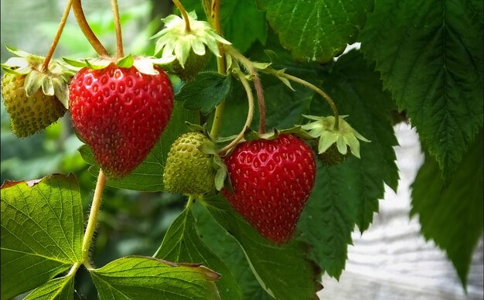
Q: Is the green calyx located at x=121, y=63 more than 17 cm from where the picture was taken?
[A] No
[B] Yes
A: B
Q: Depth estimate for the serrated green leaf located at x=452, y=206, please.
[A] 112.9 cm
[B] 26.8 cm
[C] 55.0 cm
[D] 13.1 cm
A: C
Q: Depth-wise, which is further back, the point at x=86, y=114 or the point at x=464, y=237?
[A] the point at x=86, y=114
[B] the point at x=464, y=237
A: B
